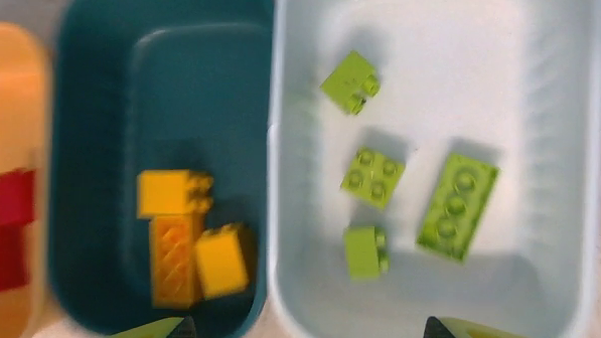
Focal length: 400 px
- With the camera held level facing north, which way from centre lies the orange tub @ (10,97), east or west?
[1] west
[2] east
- 1
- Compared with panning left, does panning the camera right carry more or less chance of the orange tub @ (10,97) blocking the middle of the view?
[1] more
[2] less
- 2
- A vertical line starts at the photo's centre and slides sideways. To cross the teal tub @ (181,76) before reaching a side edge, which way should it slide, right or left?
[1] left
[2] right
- 1
